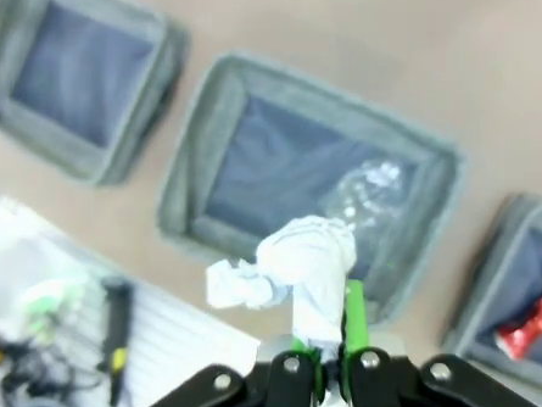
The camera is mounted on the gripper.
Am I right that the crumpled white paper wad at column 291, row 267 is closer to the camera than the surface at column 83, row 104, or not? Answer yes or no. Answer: yes
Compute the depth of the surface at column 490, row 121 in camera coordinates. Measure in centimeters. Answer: 48.0 centimeters
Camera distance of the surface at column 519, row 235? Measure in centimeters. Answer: 40.6 centimeters
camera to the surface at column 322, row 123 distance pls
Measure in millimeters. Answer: 508 millimeters
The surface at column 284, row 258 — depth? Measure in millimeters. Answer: 128 millimeters
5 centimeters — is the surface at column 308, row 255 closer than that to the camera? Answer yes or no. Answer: no
